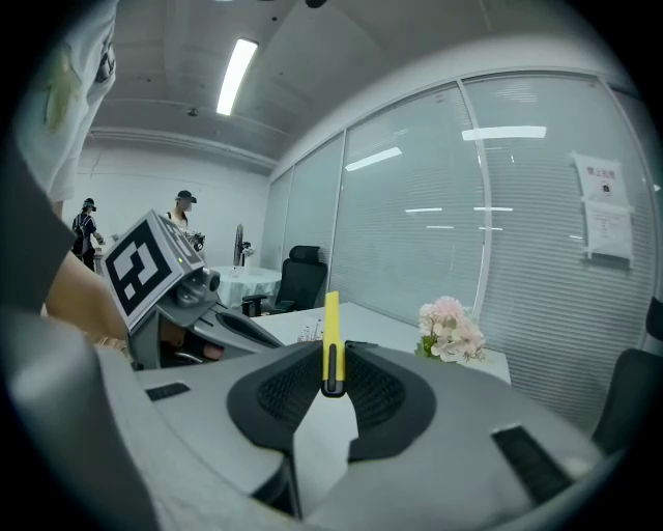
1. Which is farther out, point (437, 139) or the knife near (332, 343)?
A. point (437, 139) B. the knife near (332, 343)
A
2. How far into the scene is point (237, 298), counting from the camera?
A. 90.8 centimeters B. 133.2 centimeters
B
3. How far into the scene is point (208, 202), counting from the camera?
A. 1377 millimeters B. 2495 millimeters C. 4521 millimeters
B
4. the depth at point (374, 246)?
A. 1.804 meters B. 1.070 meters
B
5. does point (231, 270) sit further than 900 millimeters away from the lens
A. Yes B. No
A
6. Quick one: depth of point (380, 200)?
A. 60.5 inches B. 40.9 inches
B
